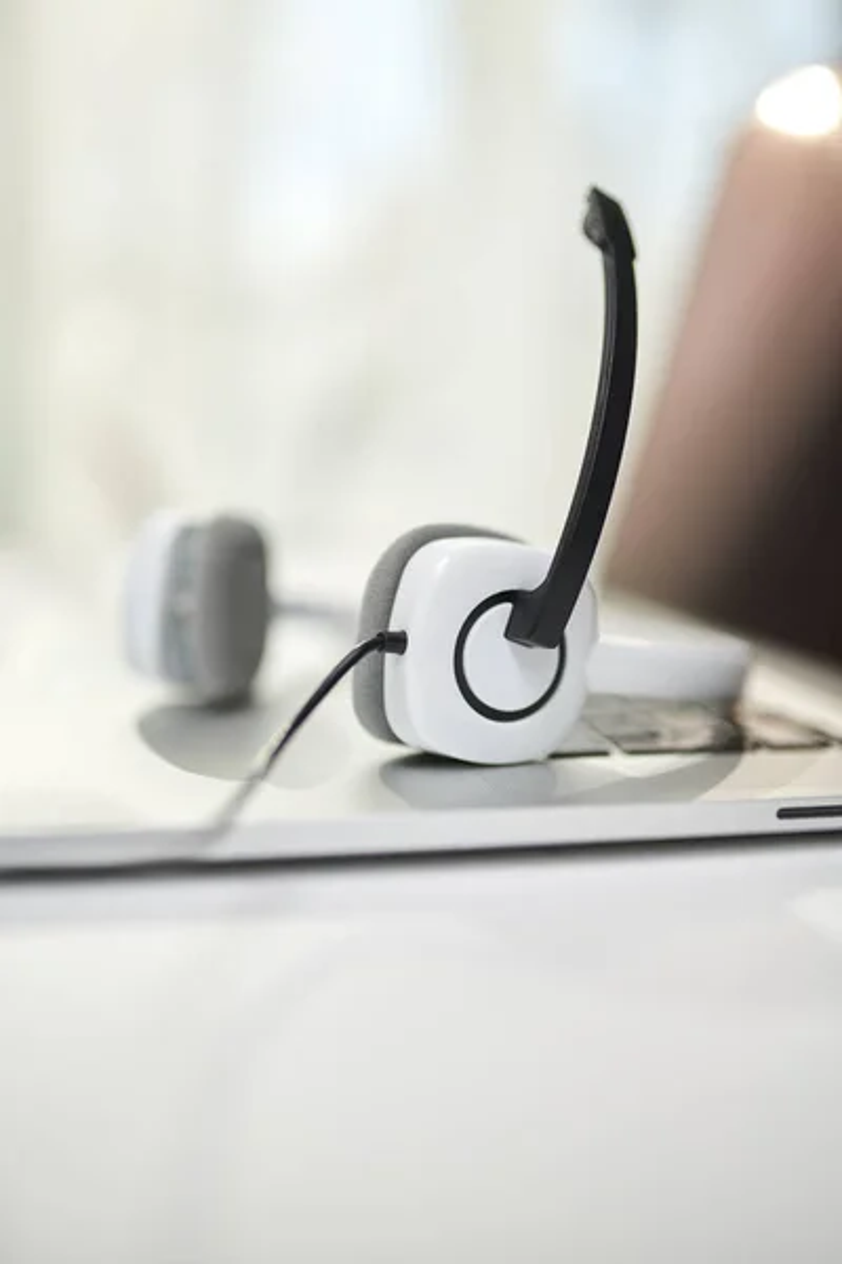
What's the distance to the white ear cup at column 478, row 658 from the camera position?
=> 19.2 inches
Tell me how far into the scene the headphone ear cup at column 384, row 614 sits, measured from the camera.
=> 19.6 inches
Give the depth of the white headset relative to the camera.
=> 19.0 inches
Quick one: depth of the black cable?
=> 18.9 inches
